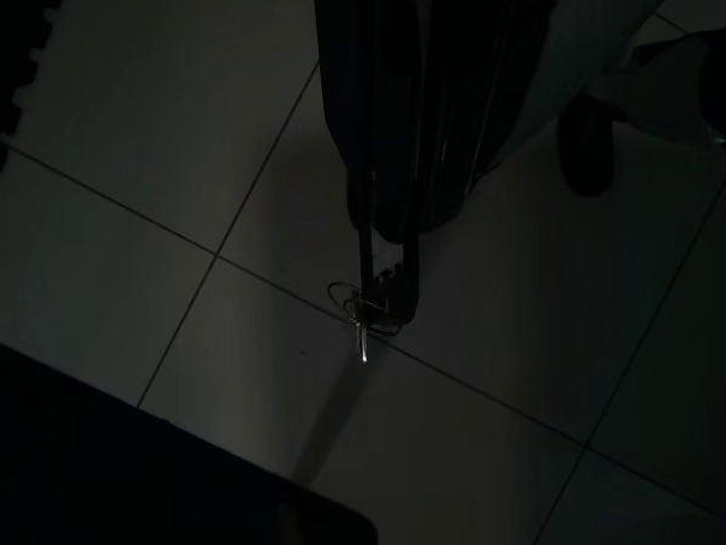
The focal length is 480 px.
### At what distance from the camera does pixel <571, 507> appear? Answer in a sentence.
In camera coordinates, pixel <571, 507> has a depth of 734 millimetres.

### Less than 300 millimetres between the lens and pixel <115, 378>?
No

### Given pixel <165, 303> and pixel <546, 104>, return the one farther from the camera. Answer in a sentence.
In this photo, of pixel <165, 303> and pixel <546, 104>, the more distant one is pixel <165, 303>.

### I want to know how far pixel <691, 261> is from the camera. Answer in a sentence.
Pixel <691, 261> appears at a camera distance of 713 millimetres.

### Tell me how far into the scene pixel <117, 173> sits, measured from the camera. Answer in a sentence.
Seen from the camera, pixel <117, 173> lies at a depth of 661 millimetres.

### the depth at pixel <358, 396>? Answer in a sentence.
The depth of pixel <358, 396> is 702 millimetres.

### If you measured straight from pixel <571, 507> to pixel <115, 378> with a ruler, what would you get? Answer in a sentence.
From pixel <571, 507> to pixel <115, 378> it is 724 millimetres.

### Distance between pixel <358, 396> and pixel <546, 104> please
Answer in a sentence.
The real-world distance between pixel <358, 396> and pixel <546, 104> is approximately 665 millimetres.

